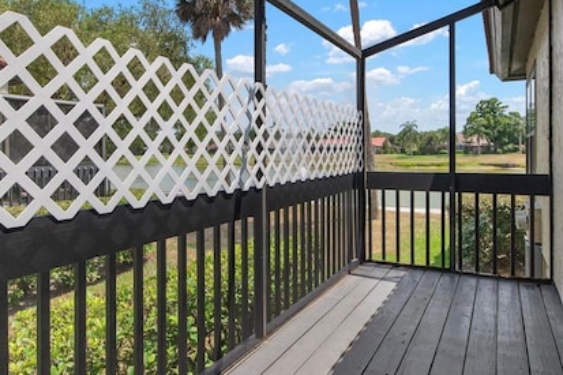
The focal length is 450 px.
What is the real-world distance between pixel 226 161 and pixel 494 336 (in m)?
1.98

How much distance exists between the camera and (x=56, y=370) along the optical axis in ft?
6.45

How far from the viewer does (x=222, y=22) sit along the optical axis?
13.1 metres

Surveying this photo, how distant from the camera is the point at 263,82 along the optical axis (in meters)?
2.74

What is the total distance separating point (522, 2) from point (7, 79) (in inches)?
174

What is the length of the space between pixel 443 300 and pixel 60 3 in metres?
13.4

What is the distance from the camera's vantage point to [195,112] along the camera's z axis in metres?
2.17

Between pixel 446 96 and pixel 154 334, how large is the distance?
11.1 ft

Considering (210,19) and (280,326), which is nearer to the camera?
(280,326)

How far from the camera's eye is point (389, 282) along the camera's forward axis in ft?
13.2

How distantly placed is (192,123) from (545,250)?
4.20 metres

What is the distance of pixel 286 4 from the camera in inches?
114

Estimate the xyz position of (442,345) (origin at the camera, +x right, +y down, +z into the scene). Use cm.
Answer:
(93, 91, 276)

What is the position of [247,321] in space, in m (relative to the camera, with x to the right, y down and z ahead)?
(-0.20, 0.76, 2.66)

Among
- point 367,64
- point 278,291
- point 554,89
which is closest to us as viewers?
point 278,291

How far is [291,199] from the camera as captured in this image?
312 cm

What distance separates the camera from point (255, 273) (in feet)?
8.99

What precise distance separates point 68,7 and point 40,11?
828 millimetres

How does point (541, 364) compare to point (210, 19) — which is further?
point (210, 19)

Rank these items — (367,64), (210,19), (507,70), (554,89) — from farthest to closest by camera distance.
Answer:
(210,19) > (507,70) > (367,64) > (554,89)

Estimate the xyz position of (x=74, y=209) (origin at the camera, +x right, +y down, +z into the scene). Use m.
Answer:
(-0.72, 0.07, 1.52)

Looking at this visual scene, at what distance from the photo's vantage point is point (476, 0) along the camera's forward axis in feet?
14.0

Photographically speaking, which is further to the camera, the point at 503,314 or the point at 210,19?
the point at 210,19
